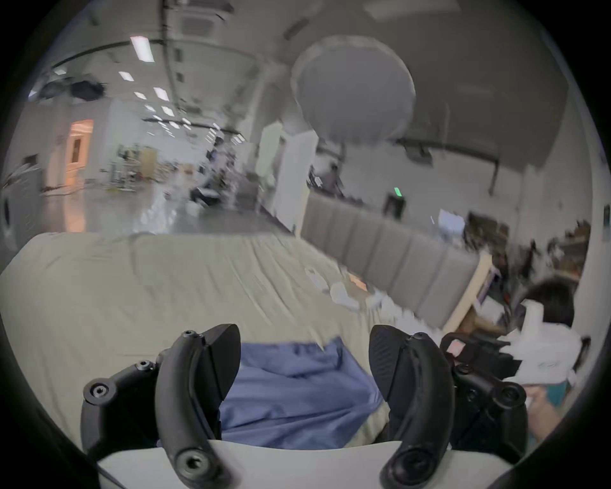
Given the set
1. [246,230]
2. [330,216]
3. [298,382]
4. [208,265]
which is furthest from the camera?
[246,230]

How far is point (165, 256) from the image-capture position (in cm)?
65.8

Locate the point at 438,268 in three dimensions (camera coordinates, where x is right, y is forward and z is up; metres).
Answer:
(0.570, 0.642, -0.100)

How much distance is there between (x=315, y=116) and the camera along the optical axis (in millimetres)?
1118

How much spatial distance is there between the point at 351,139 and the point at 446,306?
1.242 m

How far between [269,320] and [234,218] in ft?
11.184

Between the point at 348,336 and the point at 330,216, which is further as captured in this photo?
the point at 330,216

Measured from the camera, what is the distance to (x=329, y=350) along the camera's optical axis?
0.473 meters

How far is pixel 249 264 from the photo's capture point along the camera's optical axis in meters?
0.861

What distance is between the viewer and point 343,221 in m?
1.075

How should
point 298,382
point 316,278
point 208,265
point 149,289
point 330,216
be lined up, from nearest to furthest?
point 298,382, point 149,289, point 208,265, point 316,278, point 330,216

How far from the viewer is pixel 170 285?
1.674ft

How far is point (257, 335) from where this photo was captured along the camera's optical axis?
0.466 metres

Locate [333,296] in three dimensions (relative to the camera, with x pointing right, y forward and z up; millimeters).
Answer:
(125, 790, -231)

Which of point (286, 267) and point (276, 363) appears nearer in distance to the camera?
point (276, 363)

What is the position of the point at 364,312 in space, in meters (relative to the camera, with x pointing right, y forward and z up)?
(0.254, 0.723, -0.290)

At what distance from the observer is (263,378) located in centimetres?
33.8

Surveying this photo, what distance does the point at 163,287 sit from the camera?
48.5cm

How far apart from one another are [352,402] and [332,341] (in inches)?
8.50

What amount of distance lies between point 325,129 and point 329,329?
1317 millimetres

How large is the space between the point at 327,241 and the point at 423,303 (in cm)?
69.9

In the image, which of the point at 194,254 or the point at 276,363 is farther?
the point at 194,254

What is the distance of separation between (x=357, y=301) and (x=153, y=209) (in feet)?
12.703
